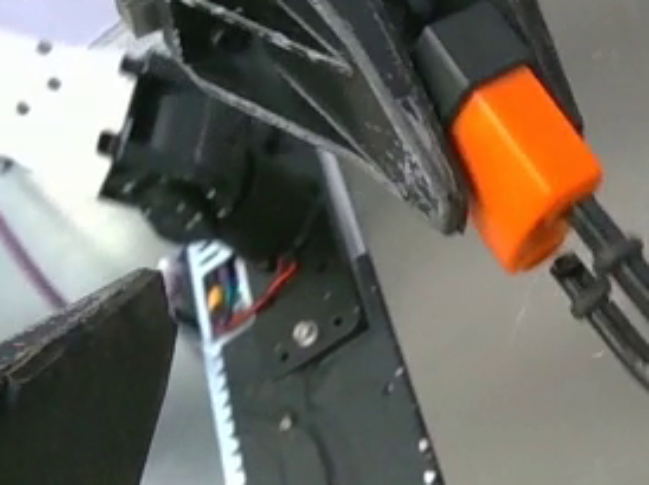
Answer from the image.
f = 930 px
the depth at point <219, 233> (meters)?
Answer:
0.552m.
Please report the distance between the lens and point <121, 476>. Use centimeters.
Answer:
13.5cm.
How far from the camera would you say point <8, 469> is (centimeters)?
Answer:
10.3cm.
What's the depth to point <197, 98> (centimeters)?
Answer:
50.6cm.
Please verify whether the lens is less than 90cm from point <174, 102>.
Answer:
Yes.
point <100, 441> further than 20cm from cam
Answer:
No.
